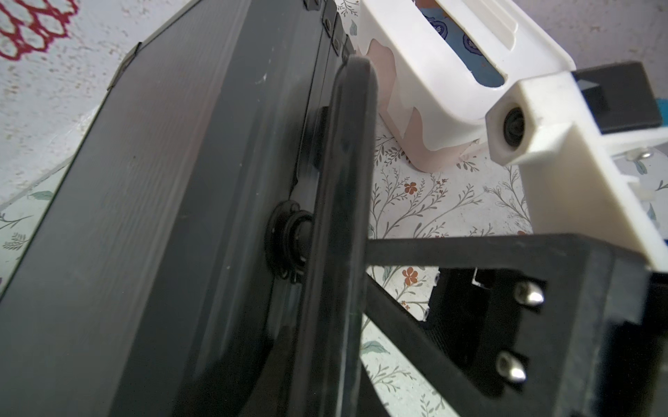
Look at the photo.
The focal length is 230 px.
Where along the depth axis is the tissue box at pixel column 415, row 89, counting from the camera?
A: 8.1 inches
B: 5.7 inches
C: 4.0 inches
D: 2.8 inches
A

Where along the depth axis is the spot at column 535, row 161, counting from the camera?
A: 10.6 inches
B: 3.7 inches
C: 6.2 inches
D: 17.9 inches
B

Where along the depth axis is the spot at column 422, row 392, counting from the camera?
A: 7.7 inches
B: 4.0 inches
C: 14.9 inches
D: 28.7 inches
A

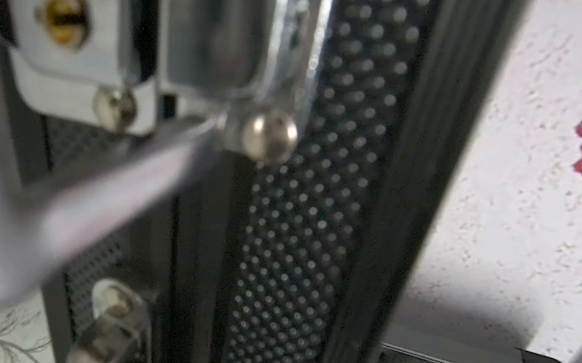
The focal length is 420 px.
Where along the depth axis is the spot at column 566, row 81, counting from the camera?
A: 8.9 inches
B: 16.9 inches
B

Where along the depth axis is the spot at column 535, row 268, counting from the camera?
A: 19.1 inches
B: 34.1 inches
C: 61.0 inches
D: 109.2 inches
A

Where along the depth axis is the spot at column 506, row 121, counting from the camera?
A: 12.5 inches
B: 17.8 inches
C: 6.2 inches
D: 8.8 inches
B

